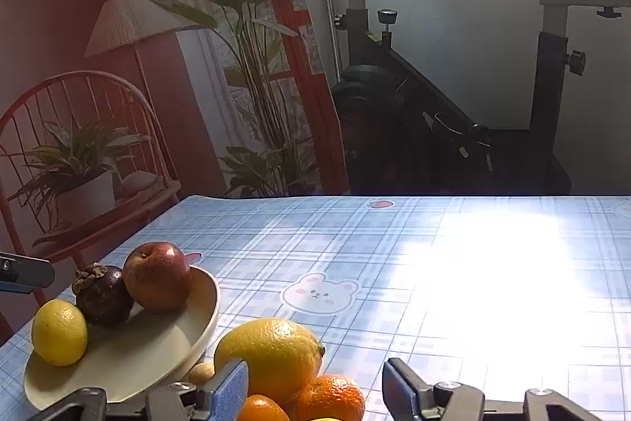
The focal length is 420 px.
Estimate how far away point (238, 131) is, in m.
1.013
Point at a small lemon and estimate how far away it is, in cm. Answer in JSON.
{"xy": [60, 332], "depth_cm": 30.9}
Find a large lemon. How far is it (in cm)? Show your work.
Location: (267, 356)
Opposite edges: (233, 329), (308, 384)
Apparent size = sqrt((308 - 233)**2 + (384 - 329)**2) = 93 px
True size ~ 5.4 cm
Distance from the camera = focal length * true size / apparent size = 420 * 5.4 / 93 = 24.4 cm
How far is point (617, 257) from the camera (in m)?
0.291
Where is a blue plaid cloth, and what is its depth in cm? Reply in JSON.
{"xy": [511, 297], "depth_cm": 29.1}
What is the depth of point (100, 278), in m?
0.351
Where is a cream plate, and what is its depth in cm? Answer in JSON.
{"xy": [136, 359], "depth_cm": 32.0}
